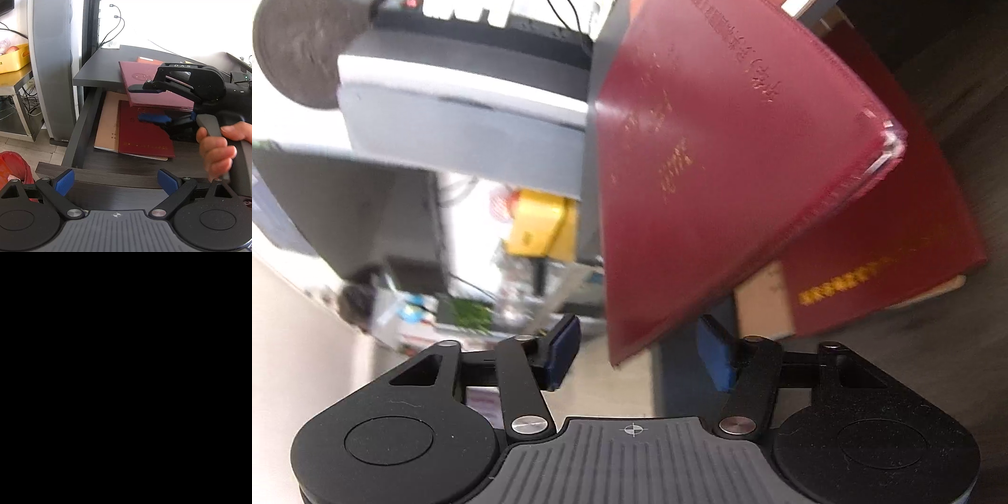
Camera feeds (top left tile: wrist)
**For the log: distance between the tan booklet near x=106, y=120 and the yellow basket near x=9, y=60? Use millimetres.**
Best guess: 636 mm.

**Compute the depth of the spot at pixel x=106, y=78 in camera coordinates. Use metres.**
Roughly 0.318 m.

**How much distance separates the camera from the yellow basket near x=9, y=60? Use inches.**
The camera is 19.6 in from the yellow basket near x=9, y=60.

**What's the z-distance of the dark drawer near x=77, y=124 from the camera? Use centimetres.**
About 27.5 cm.

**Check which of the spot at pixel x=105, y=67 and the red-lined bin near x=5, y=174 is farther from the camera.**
The red-lined bin near x=5, y=174, it's more distant.

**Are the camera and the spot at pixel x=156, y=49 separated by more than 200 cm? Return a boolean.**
false

